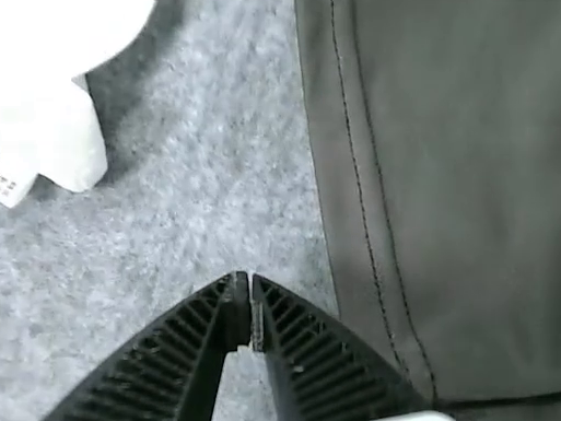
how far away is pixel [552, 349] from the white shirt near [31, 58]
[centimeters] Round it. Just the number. 17
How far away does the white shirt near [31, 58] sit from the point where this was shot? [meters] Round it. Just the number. 0.15
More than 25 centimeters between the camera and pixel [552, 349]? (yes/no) no
